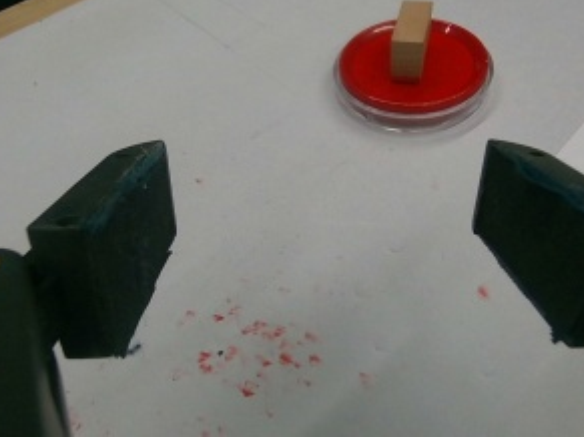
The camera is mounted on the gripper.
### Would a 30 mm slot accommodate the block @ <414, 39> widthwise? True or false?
True

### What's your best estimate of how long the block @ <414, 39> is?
42 mm

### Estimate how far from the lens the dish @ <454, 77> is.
217 mm

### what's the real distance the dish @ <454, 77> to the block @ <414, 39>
32 mm

